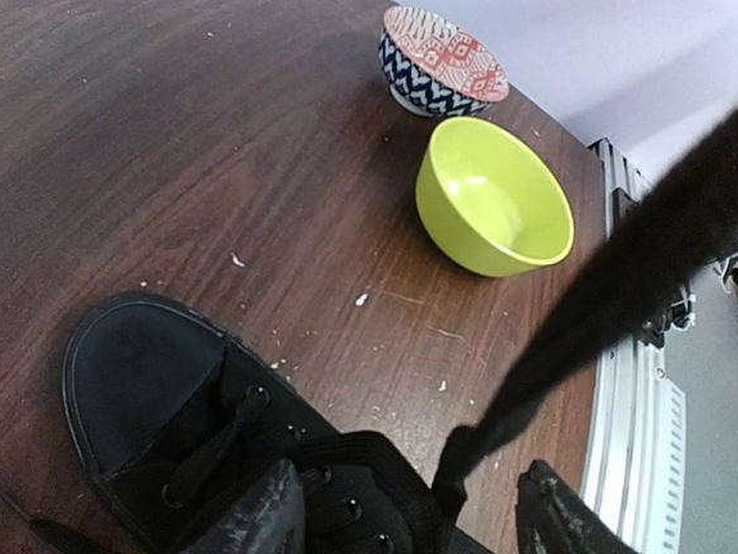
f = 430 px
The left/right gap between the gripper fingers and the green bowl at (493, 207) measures 60 mm right.
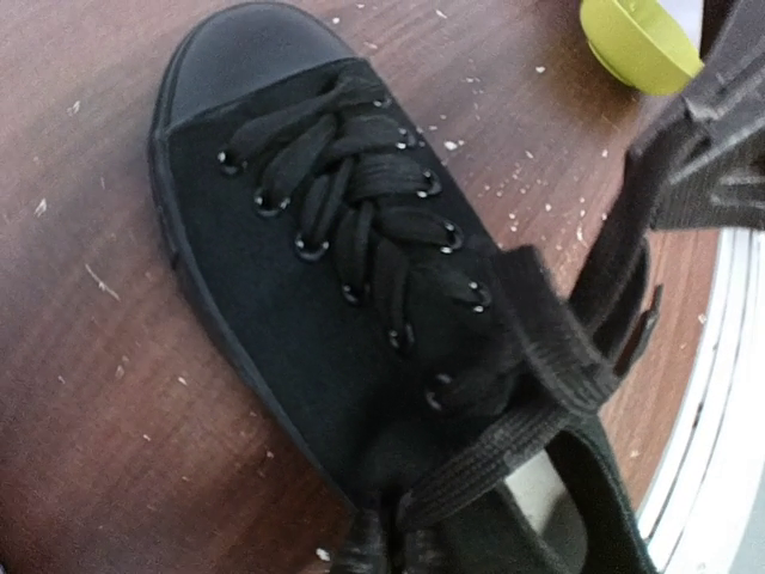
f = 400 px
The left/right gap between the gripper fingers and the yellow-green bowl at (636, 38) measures 152 mm right.
